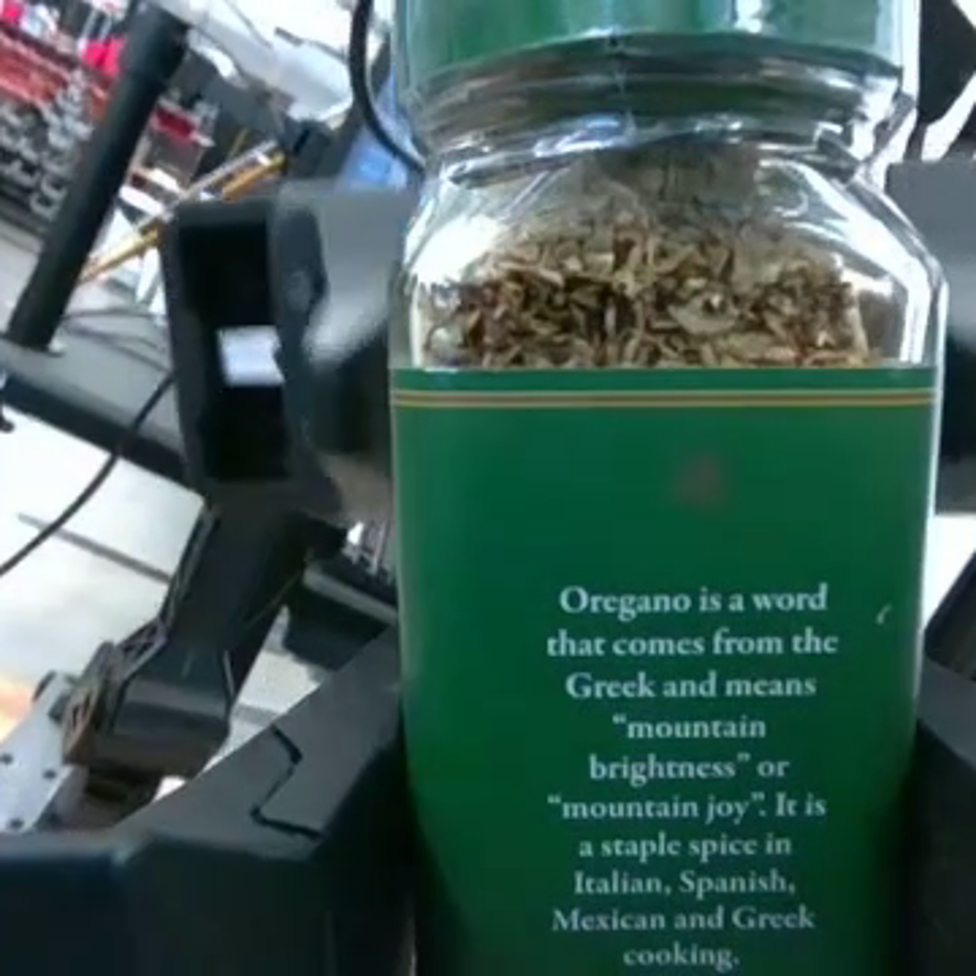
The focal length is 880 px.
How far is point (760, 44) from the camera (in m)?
0.07
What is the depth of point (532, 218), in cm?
7.1
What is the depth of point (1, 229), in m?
5.02
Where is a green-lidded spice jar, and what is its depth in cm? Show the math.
Position in the image: (668, 334)
Endpoints: (397, 487), (931, 487)
Apparent size = 931 − 397 = 534 px
Actual size ≈ 4.4 cm
Distance from the camera = focal length × actual size ÷ apparent size = 880 × 4.4 ÷ 534 = 7.3 cm
